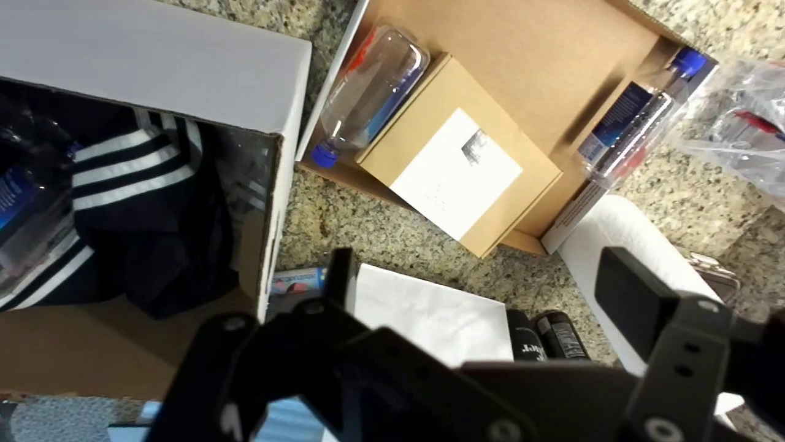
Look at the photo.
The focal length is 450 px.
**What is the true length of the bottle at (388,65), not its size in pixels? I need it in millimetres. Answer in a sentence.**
I'd say 177 millimeters.

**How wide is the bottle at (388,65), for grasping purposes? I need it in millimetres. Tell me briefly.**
Something like 69 millimeters.

